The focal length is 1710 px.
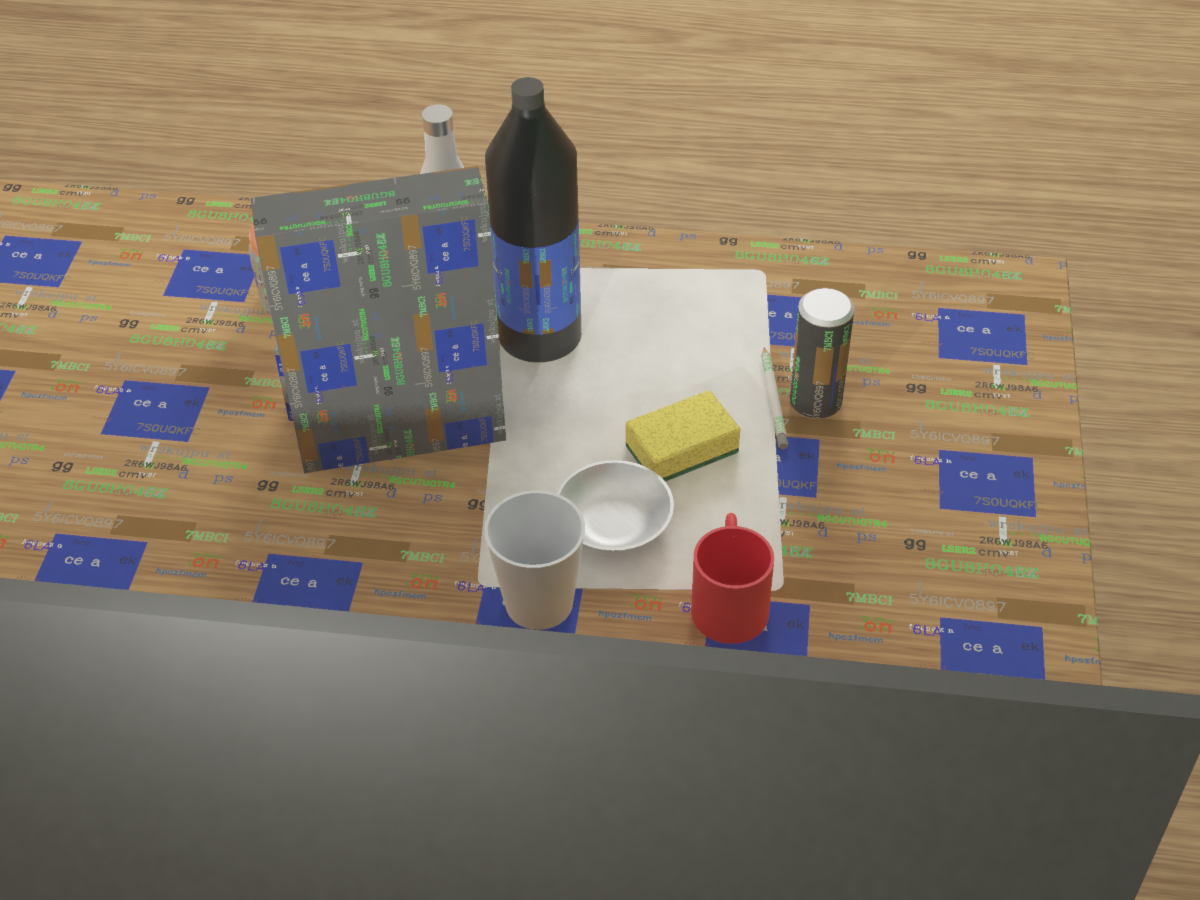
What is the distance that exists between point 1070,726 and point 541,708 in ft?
1.237

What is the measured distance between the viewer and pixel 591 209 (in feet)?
9.752

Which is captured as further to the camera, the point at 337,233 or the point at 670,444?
the point at 670,444

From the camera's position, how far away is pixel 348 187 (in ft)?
4.896

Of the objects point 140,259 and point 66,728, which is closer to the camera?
point 66,728

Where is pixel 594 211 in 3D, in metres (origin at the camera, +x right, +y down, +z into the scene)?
(-0.010, -0.414, 2.968)

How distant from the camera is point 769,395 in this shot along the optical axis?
172.4cm

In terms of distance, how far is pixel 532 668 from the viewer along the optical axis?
1.224 m

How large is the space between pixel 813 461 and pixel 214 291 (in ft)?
2.221

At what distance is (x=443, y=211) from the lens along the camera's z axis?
1.472m

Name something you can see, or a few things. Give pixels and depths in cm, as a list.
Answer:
- pen (774, 400): 171.5 cm
- box (384, 316): 154.4 cm

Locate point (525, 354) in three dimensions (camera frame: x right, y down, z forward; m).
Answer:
(-0.077, -0.099, 1.765)

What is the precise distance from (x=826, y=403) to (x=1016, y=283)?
0.305 metres

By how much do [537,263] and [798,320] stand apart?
0.853 ft

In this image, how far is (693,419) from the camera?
1664 millimetres

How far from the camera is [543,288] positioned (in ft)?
5.566

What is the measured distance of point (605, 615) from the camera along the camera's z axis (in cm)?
154.7

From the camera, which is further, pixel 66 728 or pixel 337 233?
pixel 337 233
